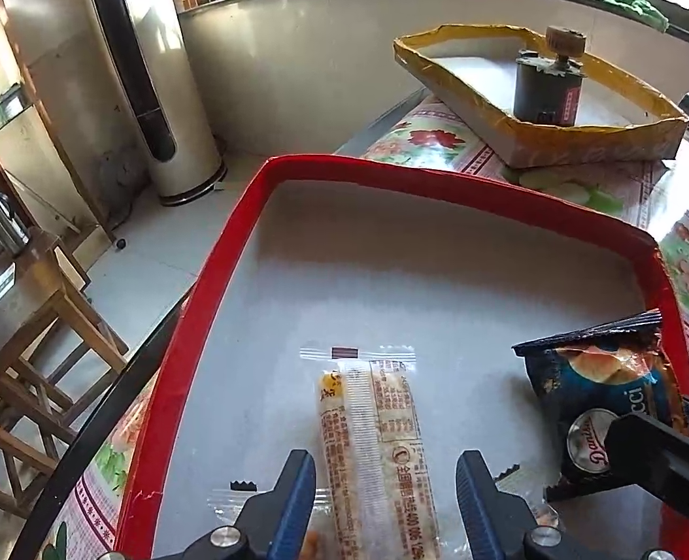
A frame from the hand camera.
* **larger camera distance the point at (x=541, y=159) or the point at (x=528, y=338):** The point at (x=541, y=159).
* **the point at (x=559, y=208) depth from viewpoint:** 0.173 metres.
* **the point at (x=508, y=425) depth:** 0.140 metres.
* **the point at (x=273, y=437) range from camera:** 0.143 metres.
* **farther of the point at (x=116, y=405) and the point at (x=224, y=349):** The point at (x=116, y=405).
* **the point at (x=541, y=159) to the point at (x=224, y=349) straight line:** 0.236 metres.
